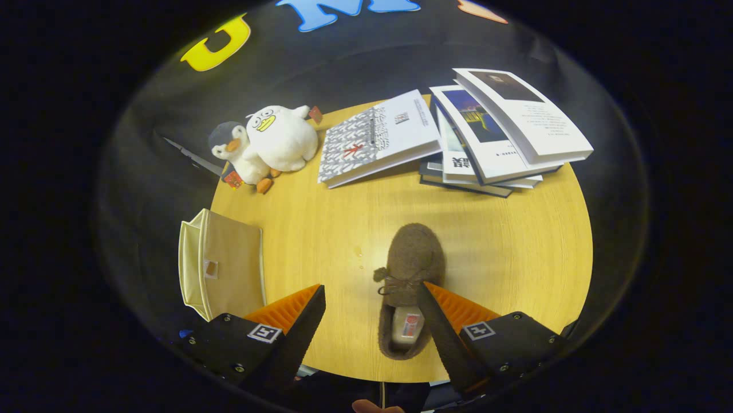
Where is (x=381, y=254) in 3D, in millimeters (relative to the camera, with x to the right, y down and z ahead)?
(14, 77, 305)

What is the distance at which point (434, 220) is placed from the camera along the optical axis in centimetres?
28.9

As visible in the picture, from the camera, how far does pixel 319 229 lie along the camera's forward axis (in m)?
0.359

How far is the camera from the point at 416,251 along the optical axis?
0.243m

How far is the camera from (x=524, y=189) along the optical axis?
0.802ft

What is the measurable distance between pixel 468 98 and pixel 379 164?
0.218 meters

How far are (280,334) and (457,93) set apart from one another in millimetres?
418

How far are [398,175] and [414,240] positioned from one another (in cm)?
14.7

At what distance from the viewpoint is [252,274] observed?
0.338 m

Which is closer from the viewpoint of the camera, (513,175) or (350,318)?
(513,175)

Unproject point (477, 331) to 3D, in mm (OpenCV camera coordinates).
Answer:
(50, 65, 63)

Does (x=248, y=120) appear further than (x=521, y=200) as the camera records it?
Yes

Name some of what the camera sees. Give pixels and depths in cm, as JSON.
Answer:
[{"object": "grey penguin", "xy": [237, 152], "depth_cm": 33.5}, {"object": "white duck", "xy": [284, 137], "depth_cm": 34.5}, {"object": "round wooden table", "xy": [515, 253], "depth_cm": 22.6}, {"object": "brown fuzzy shoe", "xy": [413, 269], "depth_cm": 23.4}, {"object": "beige storage box", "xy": [223, 269], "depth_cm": 26.6}]

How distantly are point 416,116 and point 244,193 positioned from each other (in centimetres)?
54.3

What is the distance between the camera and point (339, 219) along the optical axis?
0.350m

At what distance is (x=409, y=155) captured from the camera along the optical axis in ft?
0.889

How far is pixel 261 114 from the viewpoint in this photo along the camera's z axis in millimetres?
317
